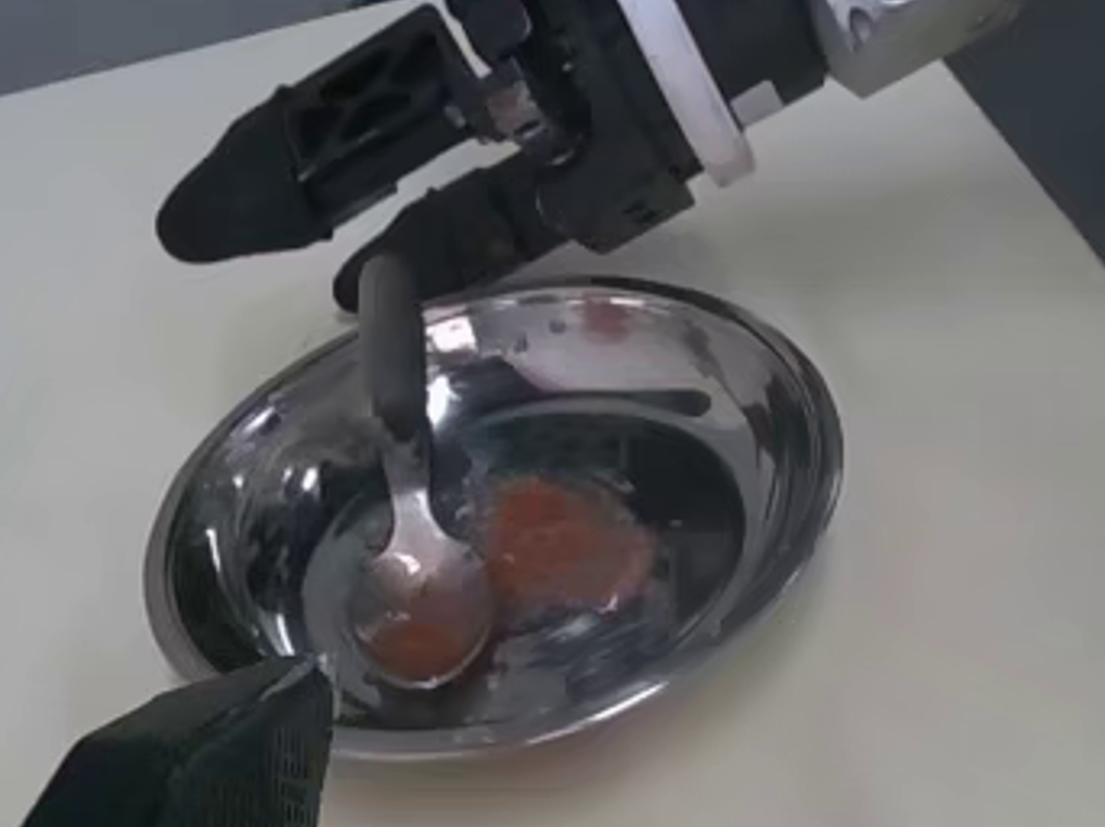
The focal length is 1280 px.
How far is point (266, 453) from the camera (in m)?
0.272
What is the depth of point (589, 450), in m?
0.282
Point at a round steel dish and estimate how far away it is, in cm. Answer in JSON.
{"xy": [638, 392], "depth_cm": 28.6}
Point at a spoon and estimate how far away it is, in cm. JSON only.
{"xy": [421, 605], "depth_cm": 25.1}
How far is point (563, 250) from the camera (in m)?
0.344
